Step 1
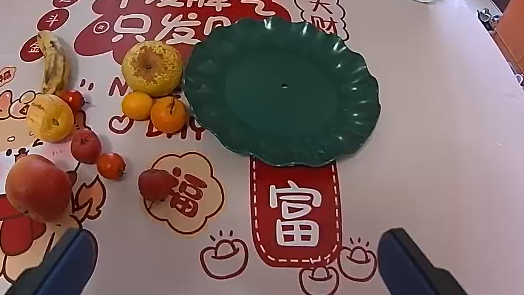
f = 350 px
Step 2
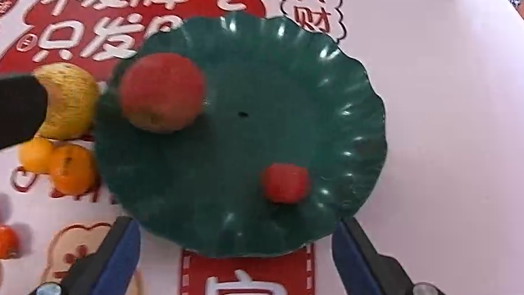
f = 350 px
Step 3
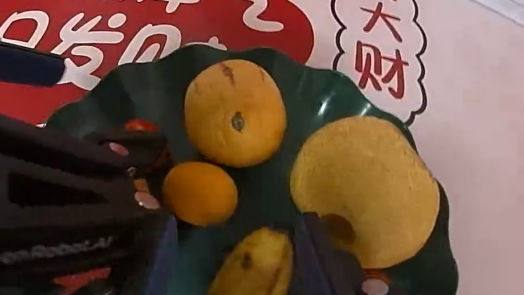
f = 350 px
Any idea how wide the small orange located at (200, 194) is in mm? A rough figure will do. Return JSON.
{"estimate_mm": 36}
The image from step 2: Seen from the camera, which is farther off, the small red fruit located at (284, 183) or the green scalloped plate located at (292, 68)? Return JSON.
{"estimate": "green scalloped plate"}
